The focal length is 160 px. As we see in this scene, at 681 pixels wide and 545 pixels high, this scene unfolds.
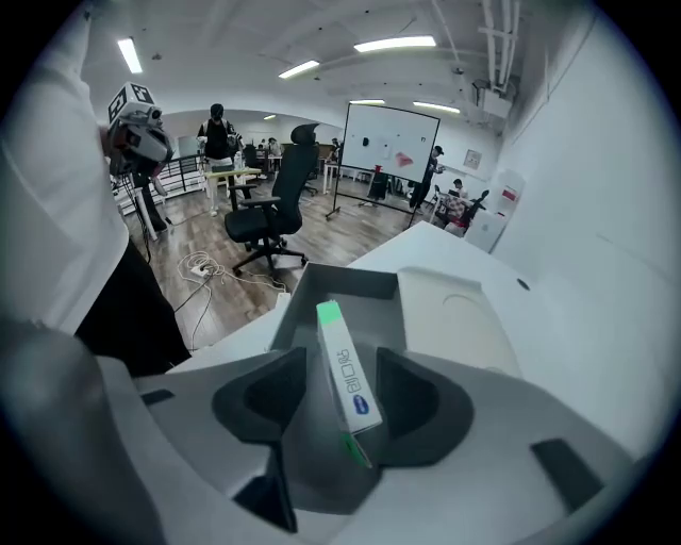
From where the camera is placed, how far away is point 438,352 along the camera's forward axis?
12.0 cm

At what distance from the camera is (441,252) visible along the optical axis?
0.44m

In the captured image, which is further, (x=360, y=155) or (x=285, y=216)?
(x=360, y=155)

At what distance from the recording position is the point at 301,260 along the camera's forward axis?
1.48 m

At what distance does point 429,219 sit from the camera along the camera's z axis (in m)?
3.20

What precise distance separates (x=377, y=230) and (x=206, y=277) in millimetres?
2179

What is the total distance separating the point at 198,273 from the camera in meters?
1.14

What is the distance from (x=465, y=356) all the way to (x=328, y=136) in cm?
698.5

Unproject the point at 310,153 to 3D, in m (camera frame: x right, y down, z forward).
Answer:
(-0.201, -0.781, 0.933)

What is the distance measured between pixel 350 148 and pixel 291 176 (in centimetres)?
135.3

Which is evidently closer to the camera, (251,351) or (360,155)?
(251,351)

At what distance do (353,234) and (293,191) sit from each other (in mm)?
1185

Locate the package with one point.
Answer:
(350, 376)

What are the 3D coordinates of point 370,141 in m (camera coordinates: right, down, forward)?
(0.400, -1.683, 1.747)

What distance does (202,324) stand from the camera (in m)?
0.86

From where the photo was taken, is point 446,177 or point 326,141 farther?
point 326,141

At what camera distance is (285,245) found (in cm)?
167.5

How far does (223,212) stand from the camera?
7.331 feet
